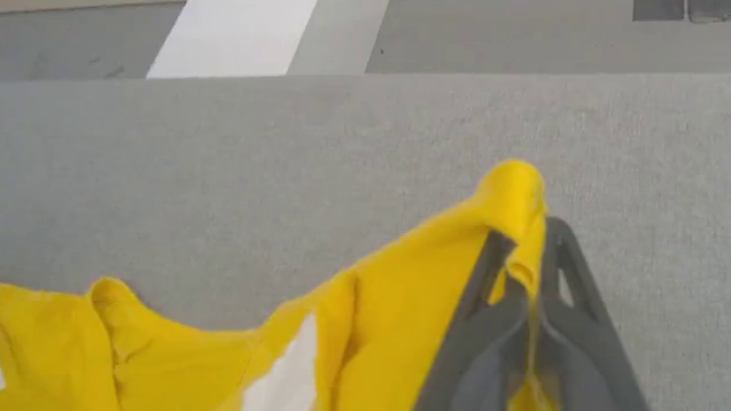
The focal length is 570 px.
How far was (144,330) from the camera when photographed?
0.327 m

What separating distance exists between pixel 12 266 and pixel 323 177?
0.202 m

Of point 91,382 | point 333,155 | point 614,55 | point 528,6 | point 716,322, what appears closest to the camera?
point 716,322

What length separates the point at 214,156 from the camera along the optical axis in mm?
382

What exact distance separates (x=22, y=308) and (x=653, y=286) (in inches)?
12.48

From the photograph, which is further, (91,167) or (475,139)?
(91,167)

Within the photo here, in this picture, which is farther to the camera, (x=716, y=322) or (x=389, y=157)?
(x=389, y=157)

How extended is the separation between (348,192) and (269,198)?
0.160 ft

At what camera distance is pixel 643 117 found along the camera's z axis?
280 millimetres

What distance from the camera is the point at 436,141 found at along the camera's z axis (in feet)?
1.057

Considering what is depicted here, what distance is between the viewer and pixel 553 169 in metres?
0.282

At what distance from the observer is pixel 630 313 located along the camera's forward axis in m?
0.232

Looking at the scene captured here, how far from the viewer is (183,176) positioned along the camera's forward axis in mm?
383

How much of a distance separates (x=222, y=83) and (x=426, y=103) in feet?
0.527

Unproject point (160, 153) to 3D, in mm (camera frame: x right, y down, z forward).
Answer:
(-127, -34, 404)

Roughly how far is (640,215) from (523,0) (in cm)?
65.6

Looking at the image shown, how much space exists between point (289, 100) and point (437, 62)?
500 mm

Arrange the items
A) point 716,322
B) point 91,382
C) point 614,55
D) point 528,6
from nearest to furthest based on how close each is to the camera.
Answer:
1. point 716,322
2. point 91,382
3. point 614,55
4. point 528,6

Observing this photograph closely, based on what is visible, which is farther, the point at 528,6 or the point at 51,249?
the point at 528,6

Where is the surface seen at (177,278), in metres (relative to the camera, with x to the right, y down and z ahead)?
(-0.098, 0.039, 0.342)

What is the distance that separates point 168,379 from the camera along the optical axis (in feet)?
0.980

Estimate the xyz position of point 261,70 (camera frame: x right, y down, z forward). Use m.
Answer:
(-0.124, -0.169, 0.750)

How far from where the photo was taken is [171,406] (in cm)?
29.0
